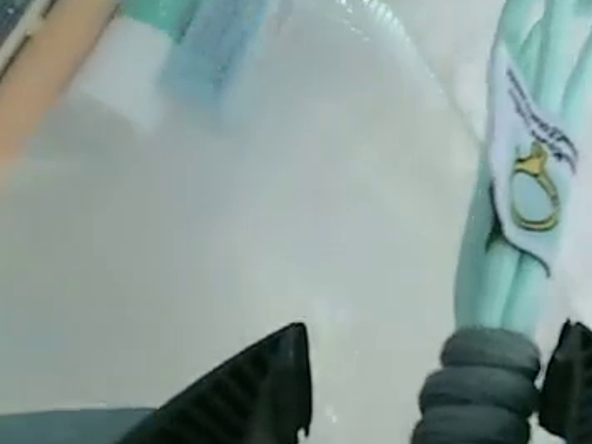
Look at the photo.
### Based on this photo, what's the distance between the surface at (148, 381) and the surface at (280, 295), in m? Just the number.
0.056

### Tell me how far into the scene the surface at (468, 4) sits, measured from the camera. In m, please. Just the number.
0.235

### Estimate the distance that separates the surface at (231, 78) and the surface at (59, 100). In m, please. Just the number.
0.057

